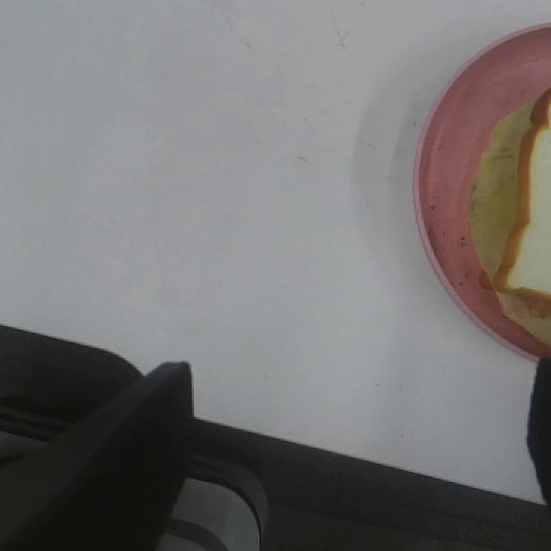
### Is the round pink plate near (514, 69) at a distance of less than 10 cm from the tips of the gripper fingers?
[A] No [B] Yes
A

